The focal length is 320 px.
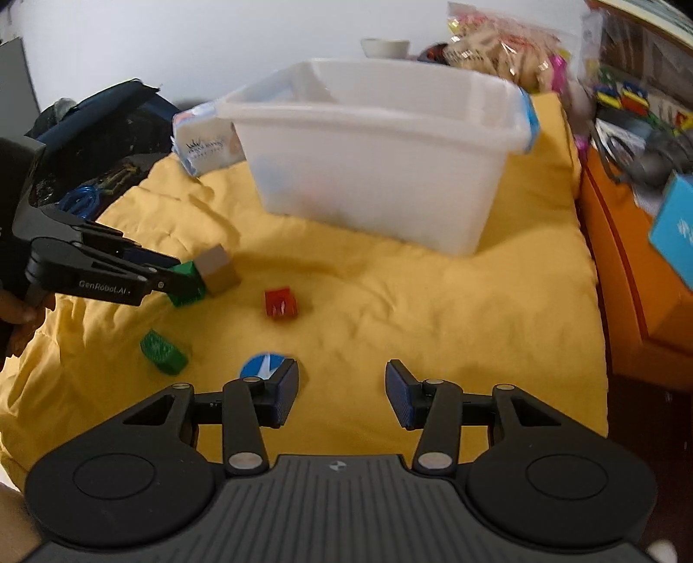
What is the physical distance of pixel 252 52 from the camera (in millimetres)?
697

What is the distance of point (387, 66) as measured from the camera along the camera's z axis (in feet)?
1.00

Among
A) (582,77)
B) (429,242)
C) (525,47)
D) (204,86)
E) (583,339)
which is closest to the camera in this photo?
(583,339)

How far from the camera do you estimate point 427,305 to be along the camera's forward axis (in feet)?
0.82

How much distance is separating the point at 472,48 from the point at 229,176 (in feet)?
1.50

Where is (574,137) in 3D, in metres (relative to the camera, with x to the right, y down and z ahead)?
(0.340, -0.229, 0.348)

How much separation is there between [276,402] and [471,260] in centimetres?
24.1

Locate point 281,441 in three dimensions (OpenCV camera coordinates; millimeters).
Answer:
(-40, 95, 188)

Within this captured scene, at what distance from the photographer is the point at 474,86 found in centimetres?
28.1

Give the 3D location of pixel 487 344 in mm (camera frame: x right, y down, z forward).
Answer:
(107, 39, 221)

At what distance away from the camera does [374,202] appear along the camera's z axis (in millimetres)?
281

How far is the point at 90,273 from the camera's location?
148mm

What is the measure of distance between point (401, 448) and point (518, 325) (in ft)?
0.43

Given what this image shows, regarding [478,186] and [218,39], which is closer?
[478,186]

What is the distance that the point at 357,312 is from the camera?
0.819 ft

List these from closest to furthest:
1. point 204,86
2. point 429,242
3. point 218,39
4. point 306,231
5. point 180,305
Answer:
point 180,305
point 429,242
point 306,231
point 218,39
point 204,86

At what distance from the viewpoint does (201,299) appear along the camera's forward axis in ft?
0.88

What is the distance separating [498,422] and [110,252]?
293 millimetres

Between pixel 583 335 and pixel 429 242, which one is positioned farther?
pixel 429 242

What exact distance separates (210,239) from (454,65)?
0.48 m

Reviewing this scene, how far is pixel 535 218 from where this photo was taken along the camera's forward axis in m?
0.31

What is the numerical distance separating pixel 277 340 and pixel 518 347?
18.4 cm

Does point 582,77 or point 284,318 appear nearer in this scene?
point 284,318
